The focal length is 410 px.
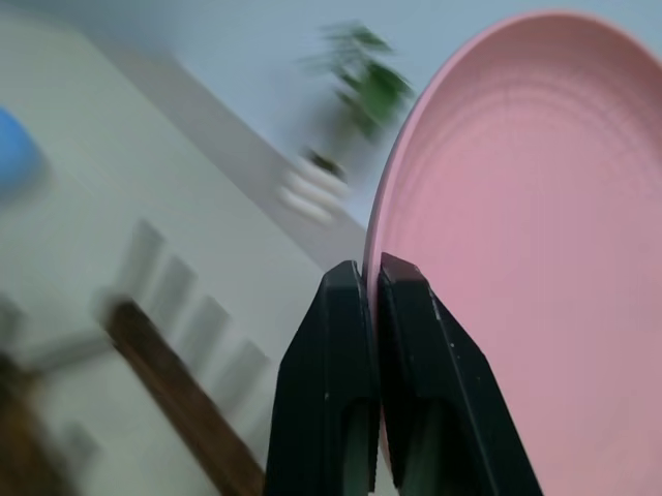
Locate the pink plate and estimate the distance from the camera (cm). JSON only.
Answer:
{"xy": [538, 237], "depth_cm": 14.7}

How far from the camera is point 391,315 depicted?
73 mm

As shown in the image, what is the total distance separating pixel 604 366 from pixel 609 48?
4.58 inches

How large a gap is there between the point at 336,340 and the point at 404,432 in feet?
0.06

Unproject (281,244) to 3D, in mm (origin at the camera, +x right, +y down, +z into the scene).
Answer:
(-59, -4, 557)

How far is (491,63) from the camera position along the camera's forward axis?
127mm

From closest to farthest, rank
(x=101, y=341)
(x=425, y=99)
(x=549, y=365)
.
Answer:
(x=425, y=99) → (x=549, y=365) → (x=101, y=341)

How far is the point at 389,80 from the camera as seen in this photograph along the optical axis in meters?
0.60

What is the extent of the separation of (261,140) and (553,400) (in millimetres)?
740

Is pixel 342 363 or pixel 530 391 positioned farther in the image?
pixel 530 391

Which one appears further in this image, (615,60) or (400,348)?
(615,60)

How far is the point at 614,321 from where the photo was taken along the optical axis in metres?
0.16

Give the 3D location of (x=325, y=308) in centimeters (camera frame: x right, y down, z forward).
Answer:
(0.0, 1.1, 7.4)

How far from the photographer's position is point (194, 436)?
0.882 feet

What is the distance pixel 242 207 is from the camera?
1.900 ft

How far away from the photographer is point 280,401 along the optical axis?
0.06 metres

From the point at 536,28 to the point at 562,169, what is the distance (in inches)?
2.13

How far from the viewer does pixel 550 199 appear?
15.1 centimetres
